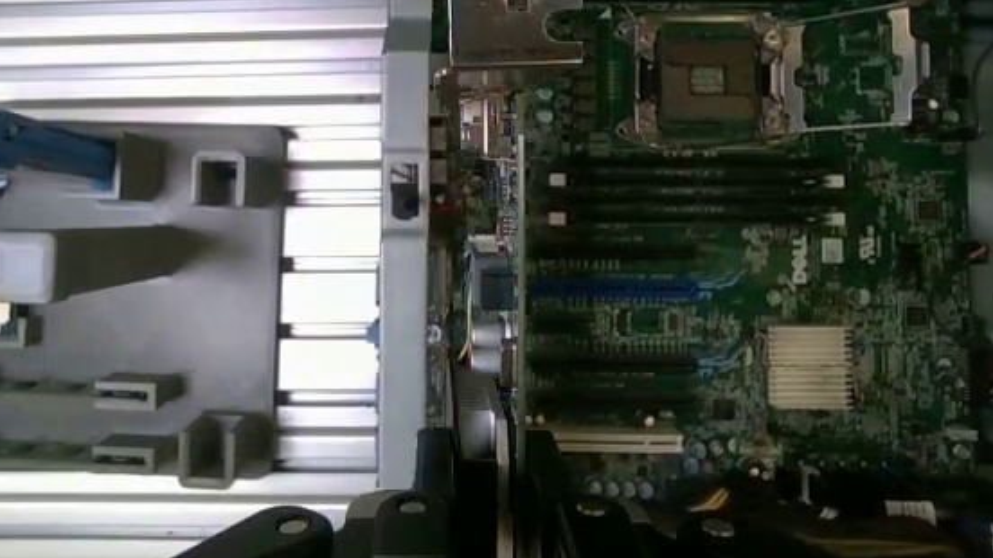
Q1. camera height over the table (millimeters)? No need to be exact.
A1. Around 423 mm

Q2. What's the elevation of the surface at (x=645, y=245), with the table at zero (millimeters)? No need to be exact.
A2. Around 23 mm

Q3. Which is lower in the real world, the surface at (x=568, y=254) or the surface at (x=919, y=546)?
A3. The surface at (x=568, y=254)

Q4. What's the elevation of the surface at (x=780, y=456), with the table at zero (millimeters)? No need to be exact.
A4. Around 23 mm

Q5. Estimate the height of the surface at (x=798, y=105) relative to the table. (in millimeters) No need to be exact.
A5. Around 36 mm

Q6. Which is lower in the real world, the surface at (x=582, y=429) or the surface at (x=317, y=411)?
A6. The surface at (x=317, y=411)

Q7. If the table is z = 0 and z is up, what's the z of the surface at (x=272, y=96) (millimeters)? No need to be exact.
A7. Around 0 mm

